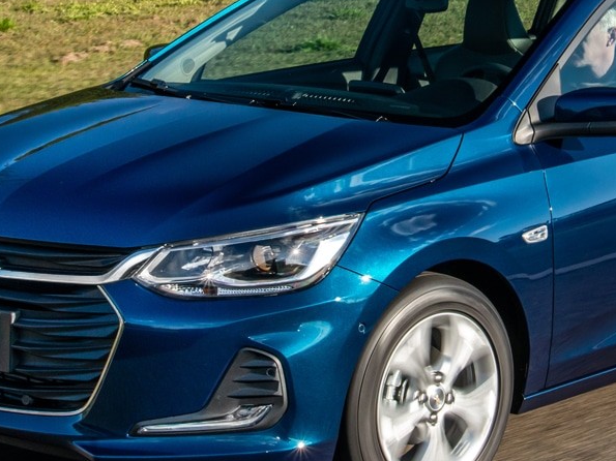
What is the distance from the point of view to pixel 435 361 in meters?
4.26

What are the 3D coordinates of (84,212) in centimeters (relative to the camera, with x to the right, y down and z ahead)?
(-59, -5, 400)

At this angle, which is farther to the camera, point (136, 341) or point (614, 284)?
point (614, 284)

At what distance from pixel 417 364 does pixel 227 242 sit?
0.70 metres

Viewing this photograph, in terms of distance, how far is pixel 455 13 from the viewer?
536cm

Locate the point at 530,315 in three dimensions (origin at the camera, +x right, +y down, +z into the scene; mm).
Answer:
(668, 258, 4449)

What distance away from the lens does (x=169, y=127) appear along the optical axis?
4.60 meters

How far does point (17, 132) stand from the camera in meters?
4.71

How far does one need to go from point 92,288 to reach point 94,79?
883 cm

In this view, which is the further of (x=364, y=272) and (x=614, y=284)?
(x=614, y=284)

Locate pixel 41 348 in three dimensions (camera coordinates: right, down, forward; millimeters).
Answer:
(-692, 308, 3963)

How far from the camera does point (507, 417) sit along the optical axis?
449 cm

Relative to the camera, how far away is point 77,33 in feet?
49.6

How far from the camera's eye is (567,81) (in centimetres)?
478

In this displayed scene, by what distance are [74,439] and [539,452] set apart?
1619mm

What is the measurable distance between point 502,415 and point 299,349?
0.86 metres

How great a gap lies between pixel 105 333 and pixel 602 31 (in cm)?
208

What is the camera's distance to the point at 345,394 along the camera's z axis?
400 centimetres

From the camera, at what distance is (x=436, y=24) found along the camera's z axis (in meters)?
5.38

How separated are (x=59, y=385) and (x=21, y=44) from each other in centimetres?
1079
